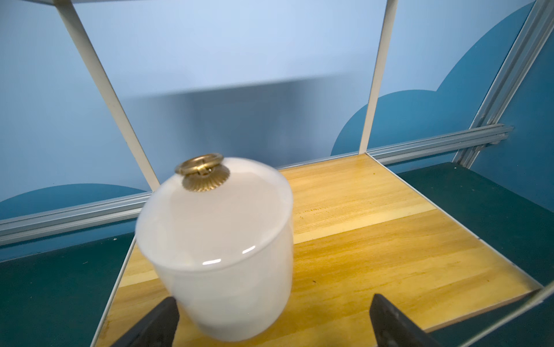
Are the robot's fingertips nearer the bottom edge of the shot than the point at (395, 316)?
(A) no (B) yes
A
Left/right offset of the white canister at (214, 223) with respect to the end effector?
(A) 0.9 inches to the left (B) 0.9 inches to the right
A
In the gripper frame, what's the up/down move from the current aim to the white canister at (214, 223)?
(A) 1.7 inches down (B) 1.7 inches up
B
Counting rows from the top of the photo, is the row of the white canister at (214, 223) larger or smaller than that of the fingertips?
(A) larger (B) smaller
B
